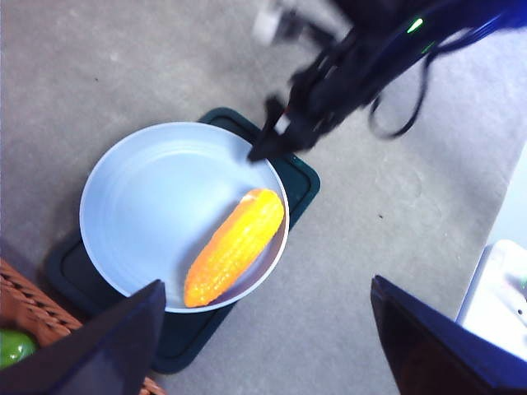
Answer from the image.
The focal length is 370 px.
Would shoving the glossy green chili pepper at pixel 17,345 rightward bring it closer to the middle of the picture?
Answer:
yes
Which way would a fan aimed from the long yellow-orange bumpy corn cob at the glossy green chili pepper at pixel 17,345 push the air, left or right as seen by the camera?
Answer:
left
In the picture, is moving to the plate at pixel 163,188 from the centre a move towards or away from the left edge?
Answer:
towards
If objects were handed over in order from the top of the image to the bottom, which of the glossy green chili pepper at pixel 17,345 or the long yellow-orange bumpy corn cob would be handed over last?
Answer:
the glossy green chili pepper
